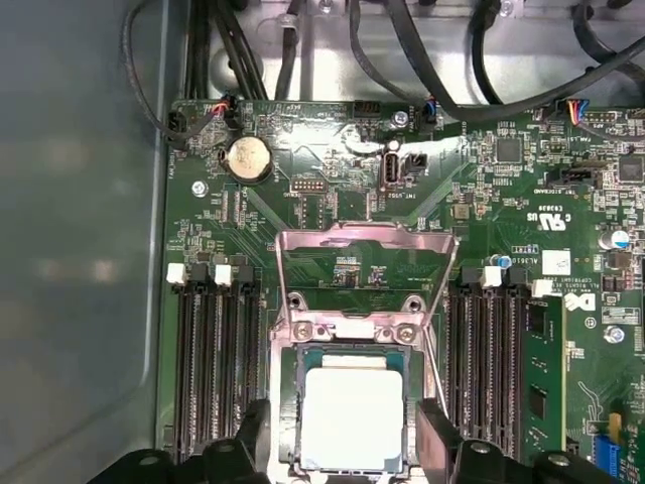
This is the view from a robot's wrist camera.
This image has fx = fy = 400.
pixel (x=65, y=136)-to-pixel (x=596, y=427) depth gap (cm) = 6.1
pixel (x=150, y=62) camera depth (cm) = 17.6
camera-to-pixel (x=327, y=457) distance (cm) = 17.5
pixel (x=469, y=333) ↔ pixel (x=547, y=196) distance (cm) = 7.5
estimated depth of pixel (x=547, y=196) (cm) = 18.8
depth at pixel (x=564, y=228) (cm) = 18.7
